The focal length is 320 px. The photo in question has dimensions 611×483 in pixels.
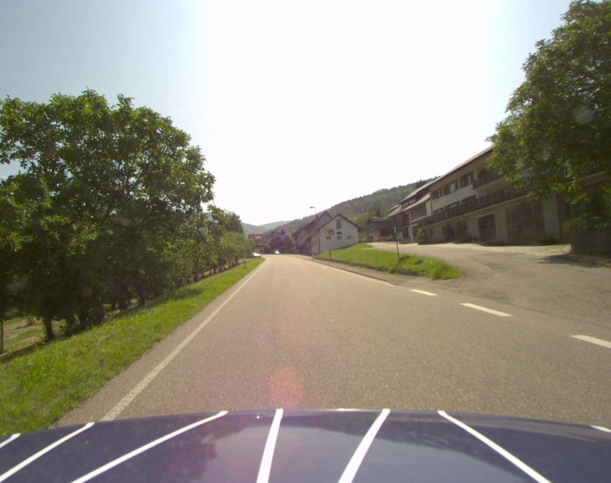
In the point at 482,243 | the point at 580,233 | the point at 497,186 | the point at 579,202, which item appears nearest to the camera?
the point at 580,233

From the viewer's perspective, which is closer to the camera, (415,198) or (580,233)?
(580,233)

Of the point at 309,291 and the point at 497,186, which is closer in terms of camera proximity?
the point at 309,291

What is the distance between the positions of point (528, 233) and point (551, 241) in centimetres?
304

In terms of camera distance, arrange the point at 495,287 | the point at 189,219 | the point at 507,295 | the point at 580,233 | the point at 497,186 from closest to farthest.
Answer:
the point at 507,295 < the point at 495,287 < the point at 189,219 < the point at 580,233 < the point at 497,186

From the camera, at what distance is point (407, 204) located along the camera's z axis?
2718 inches

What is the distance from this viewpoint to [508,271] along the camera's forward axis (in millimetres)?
13166

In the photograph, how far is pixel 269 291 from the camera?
42.3 ft

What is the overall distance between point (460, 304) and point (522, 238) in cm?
2437

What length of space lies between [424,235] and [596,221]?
31202 mm

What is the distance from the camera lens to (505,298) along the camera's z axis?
9178 mm

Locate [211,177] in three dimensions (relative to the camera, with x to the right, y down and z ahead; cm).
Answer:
(-396, -265, 1296)

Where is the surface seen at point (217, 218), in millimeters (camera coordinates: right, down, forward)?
(-3827, -978, 13206)

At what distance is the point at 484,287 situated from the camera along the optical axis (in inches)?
431

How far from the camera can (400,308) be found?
8612 mm

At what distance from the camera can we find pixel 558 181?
19.8 meters

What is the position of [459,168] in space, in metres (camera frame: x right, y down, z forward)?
(17.62, -8.43, 38.60)

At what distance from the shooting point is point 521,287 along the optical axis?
33.5ft

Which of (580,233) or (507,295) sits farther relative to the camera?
(580,233)

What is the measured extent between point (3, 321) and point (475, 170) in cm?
4048

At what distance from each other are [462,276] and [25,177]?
16.2m

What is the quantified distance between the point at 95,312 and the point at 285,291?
22.2 ft

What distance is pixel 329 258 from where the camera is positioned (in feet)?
131
